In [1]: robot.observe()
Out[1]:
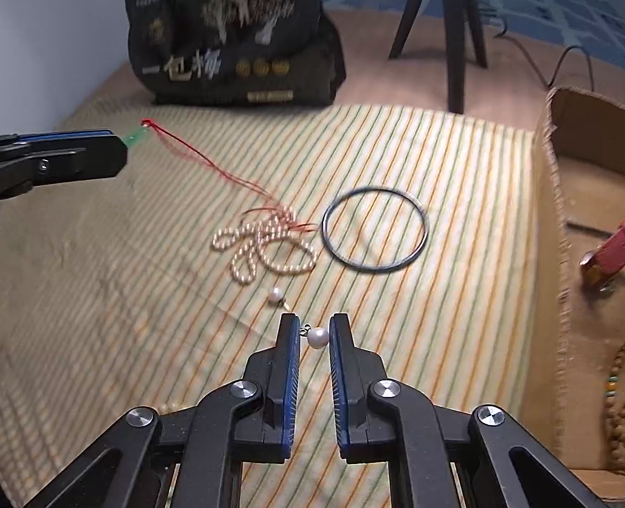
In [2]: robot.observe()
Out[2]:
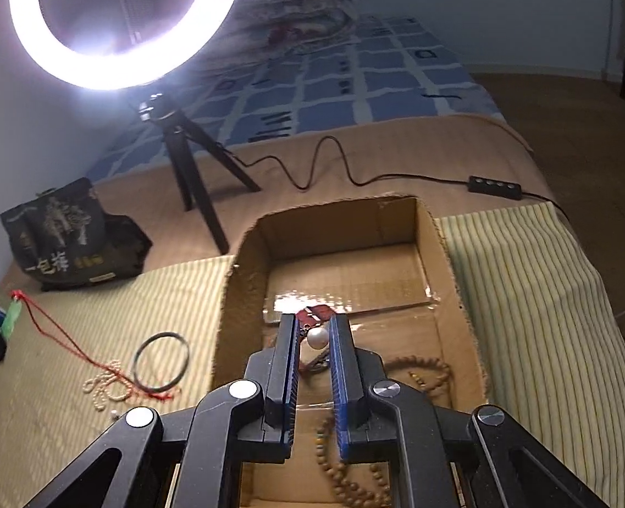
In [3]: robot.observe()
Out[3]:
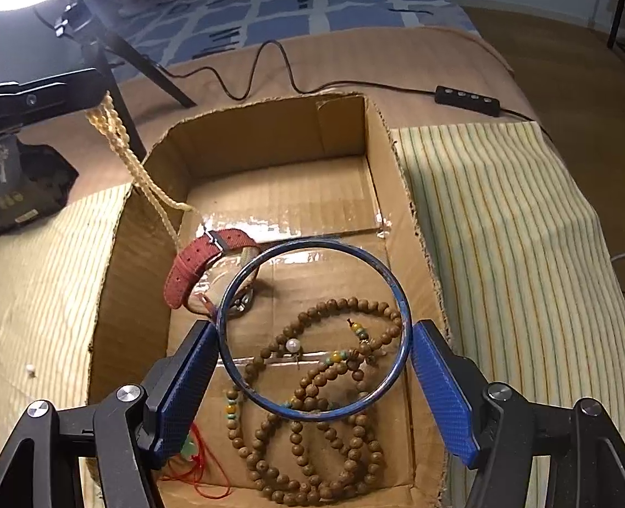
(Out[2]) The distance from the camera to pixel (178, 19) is 0.245 metres.
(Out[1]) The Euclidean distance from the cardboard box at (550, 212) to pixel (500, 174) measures 0.082 metres.
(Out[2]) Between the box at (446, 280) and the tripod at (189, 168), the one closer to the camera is the box.
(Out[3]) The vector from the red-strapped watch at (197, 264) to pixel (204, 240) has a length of 0.015 metres.
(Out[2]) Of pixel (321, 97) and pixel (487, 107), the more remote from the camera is pixel (321, 97).
